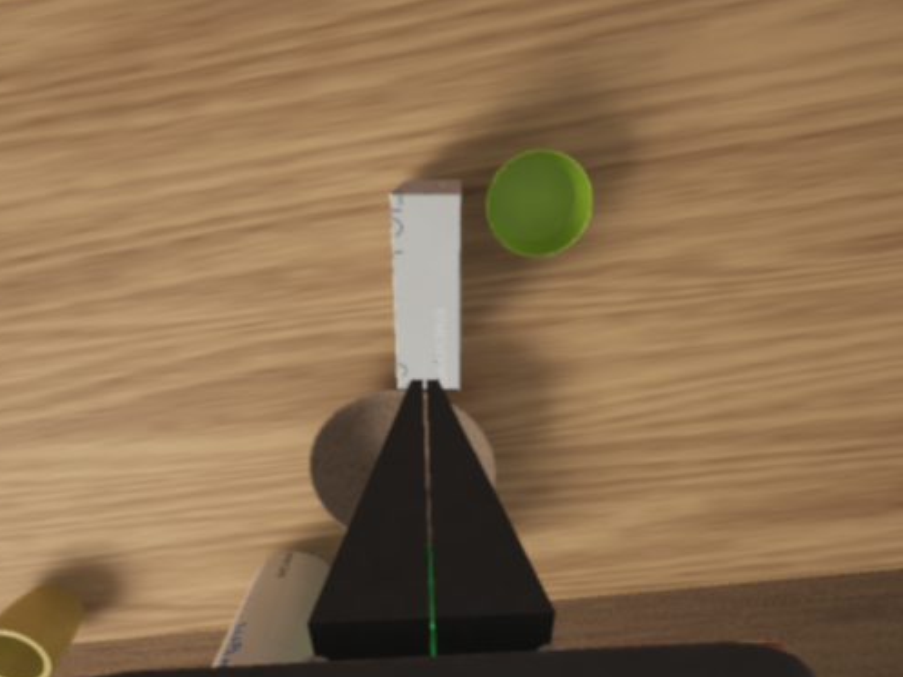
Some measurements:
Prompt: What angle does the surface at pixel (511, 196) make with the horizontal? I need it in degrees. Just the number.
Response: 0

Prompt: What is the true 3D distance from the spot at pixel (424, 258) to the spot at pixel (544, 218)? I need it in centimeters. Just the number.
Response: 10.7

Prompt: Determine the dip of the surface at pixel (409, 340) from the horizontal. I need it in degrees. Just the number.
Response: 0

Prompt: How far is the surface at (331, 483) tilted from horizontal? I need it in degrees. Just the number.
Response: 60

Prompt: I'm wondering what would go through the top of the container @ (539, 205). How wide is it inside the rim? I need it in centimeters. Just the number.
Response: 5.8

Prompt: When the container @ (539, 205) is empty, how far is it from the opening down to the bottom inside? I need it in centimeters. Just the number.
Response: 2.7

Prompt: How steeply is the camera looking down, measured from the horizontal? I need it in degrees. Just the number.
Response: 69

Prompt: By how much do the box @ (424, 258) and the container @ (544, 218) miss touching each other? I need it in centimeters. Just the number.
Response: 1.5

